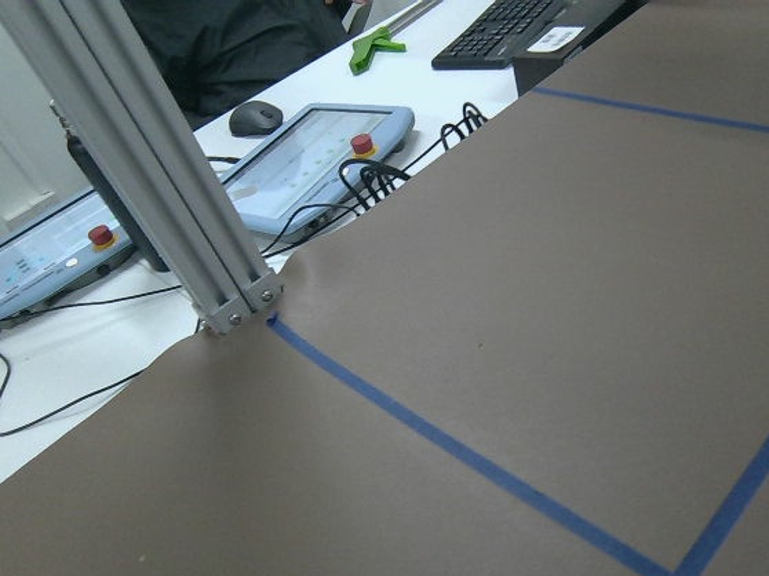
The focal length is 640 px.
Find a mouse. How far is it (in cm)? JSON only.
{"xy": [255, 116], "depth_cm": 100.2}
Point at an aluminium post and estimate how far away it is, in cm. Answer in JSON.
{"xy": [152, 181], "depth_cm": 44.4}
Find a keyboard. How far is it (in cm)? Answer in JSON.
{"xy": [516, 26], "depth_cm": 103.6}
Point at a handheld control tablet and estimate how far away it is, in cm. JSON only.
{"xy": [310, 145], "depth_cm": 88.3}
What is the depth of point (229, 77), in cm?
129.7
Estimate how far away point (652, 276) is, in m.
0.449
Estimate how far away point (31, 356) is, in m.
0.698
